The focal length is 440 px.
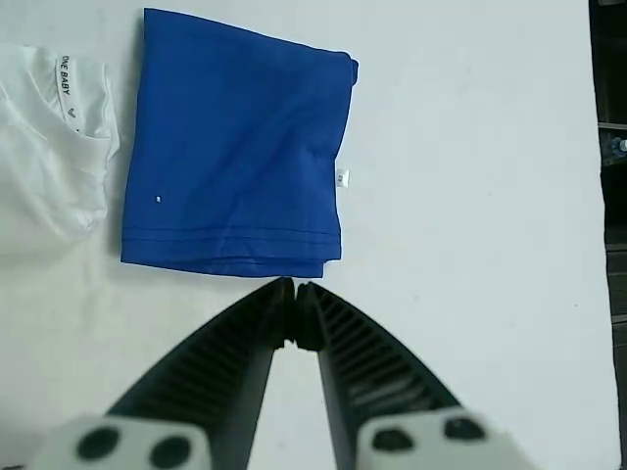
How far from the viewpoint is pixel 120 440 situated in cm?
7.2

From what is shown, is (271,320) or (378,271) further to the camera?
(378,271)

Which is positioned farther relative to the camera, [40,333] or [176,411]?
[40,333]

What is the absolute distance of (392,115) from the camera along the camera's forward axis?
0.360 meters

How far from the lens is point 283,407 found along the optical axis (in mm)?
310

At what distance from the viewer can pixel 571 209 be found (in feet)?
1.386

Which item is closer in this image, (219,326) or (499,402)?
(219,326)

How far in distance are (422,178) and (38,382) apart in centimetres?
30.2

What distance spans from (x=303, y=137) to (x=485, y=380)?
251 millimetres

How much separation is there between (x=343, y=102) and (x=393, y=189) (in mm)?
83

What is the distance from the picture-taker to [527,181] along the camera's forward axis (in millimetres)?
405

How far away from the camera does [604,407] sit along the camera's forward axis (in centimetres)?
41.9

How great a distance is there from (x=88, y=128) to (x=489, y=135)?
317 mm

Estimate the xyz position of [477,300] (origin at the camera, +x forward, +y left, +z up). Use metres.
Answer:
(0.376, -0.130, -0.055)

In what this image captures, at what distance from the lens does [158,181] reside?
0.272m

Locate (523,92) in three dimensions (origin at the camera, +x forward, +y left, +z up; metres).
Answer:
(0.411, -0.185, 0.133)

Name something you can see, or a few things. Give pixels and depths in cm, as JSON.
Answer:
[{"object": "folded blue shirt", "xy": [235, 147], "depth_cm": 29.0}]

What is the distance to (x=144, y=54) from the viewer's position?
0.919 feet
